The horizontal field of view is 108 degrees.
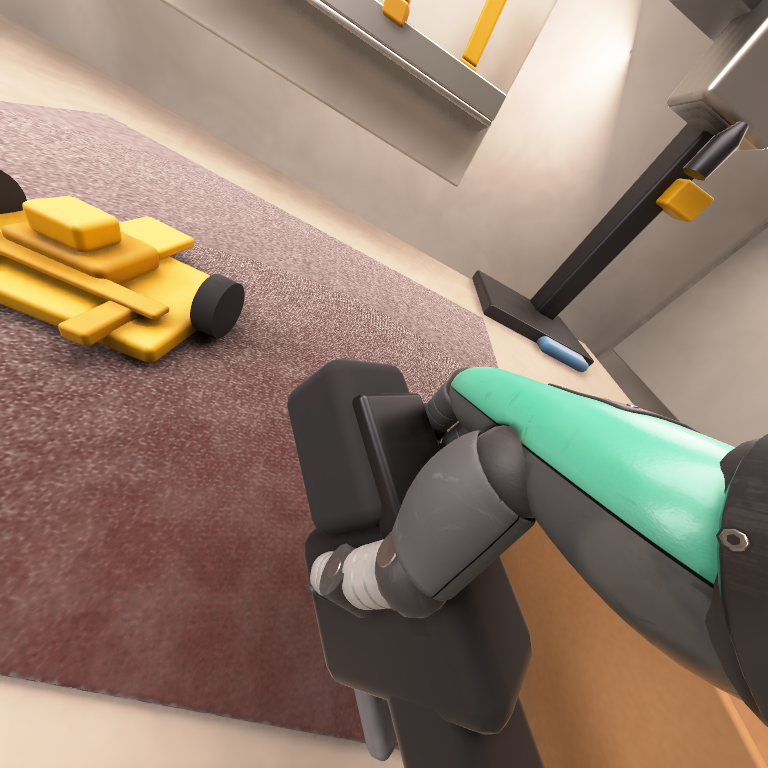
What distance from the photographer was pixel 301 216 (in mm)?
938

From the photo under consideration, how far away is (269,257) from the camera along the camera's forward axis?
645mm

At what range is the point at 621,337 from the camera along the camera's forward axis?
2.226 m

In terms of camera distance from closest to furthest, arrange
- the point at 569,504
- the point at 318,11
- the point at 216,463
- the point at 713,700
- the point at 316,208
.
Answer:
the point at 569,504
the point at 713,700
the point at 216,463
the point at 318,11
the point at 316,208

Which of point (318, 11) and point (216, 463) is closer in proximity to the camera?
point (216, 463)

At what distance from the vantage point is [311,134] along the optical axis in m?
1.683

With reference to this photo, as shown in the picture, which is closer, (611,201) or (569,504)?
(569,504)

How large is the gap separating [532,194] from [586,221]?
15.80 inches

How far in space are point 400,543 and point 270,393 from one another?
13.28 inches

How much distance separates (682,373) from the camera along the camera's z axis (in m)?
1.315

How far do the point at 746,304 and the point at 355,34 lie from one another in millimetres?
1814

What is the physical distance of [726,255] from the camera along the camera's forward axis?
1.788m

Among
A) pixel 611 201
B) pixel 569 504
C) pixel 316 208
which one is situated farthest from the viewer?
pixel 611 201

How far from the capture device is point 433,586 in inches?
3.68

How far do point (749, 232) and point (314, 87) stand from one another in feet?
8.523

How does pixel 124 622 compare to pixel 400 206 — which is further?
pixel 400 206

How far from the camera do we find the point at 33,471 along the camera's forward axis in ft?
0.768

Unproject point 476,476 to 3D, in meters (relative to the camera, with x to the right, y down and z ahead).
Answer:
(0.029, 0.029, 0.088)

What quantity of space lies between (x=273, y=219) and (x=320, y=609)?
0.923 m

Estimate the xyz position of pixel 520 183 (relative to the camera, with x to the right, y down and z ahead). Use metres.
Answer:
(0.837, -1.230, 1.699)

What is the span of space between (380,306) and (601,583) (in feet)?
2.324

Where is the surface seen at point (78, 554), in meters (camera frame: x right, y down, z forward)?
(-0.236, 0.132, 0.214)

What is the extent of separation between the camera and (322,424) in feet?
0.539
